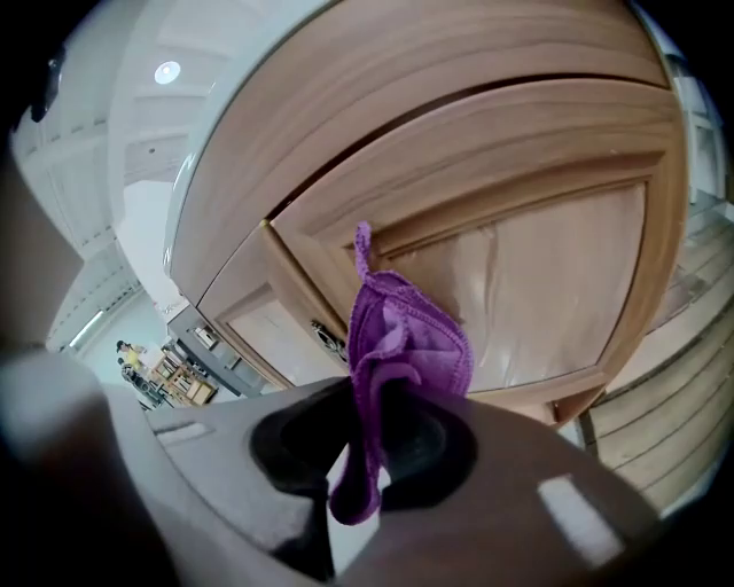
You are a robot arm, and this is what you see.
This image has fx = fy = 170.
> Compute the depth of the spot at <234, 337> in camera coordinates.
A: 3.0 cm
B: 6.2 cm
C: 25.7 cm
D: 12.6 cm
C
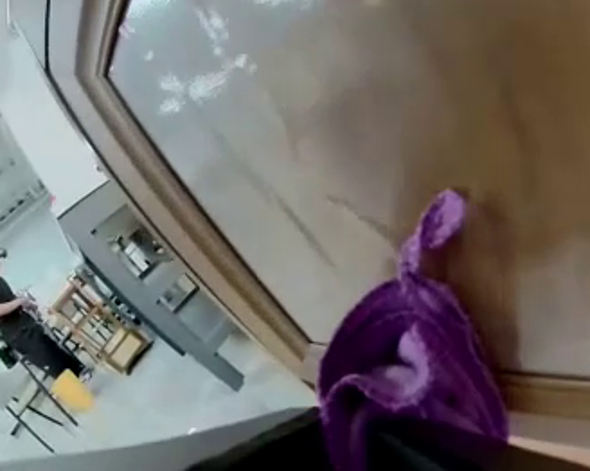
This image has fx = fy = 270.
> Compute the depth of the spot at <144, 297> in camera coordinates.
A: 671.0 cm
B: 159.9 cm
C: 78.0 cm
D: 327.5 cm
C
